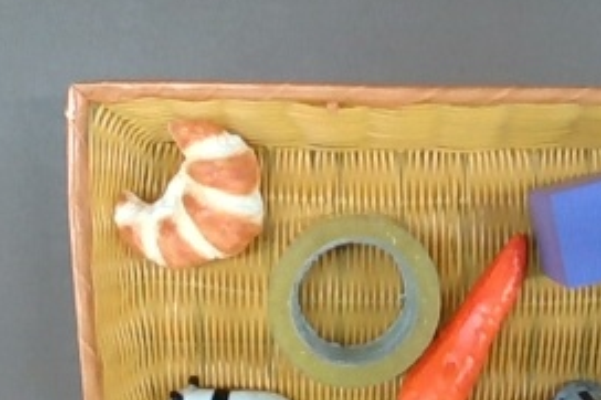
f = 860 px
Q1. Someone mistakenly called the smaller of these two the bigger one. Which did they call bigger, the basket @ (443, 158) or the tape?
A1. The tape

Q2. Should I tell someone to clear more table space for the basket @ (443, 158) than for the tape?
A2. Yes

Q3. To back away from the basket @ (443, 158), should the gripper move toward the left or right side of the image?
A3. Left

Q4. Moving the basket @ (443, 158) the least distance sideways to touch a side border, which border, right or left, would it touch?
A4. Right

